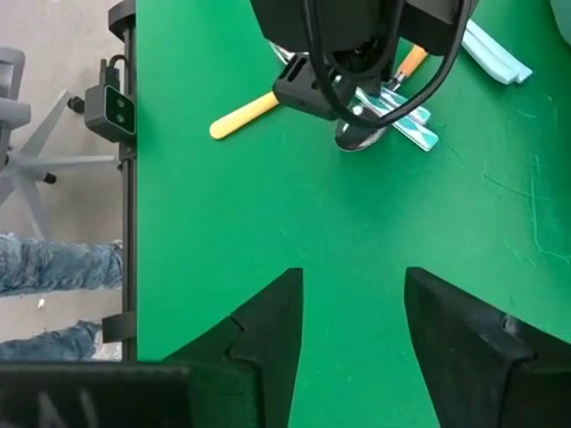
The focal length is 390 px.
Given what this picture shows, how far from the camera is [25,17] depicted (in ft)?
6.272

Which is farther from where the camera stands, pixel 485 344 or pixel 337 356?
pixel 337 356

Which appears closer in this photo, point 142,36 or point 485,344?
point 485,344

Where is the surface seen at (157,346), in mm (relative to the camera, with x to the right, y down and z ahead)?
(-120, 125, 372)

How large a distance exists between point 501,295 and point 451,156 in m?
0.125

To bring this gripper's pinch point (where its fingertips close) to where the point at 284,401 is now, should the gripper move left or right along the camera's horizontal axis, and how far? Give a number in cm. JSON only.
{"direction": "left", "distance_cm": 2.0}

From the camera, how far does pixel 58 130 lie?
5.367ft

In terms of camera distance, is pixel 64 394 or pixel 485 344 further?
pixel 485 344

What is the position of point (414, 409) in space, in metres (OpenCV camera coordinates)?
(0.103, 0.155, 0.295)

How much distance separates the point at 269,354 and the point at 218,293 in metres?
0.312

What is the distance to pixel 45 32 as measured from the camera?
6.035ft

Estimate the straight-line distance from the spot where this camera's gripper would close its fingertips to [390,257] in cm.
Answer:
23.1

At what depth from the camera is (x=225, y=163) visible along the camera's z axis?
397 millimetres

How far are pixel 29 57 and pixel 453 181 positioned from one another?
6.868ft

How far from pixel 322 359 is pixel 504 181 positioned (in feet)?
0.713

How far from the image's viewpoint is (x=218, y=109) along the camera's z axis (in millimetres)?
415

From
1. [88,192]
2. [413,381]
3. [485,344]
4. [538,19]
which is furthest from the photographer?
[88,192]

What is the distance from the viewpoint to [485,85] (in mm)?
337

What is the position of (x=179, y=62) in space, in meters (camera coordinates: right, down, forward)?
(-0.119, -0.171, 0.446)

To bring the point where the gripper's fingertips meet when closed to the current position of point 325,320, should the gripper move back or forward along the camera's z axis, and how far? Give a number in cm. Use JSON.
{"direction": "forward", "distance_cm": 22.3}

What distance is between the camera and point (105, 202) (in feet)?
4.801

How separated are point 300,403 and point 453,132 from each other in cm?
27.2

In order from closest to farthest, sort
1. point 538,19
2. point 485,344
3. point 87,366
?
point 87,366
point 485,344
point 538,19

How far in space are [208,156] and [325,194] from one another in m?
0.131

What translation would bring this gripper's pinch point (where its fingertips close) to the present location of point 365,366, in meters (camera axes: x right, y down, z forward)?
(0.047, 0.107, 0.205)

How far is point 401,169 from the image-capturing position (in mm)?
342

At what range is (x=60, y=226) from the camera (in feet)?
4.928
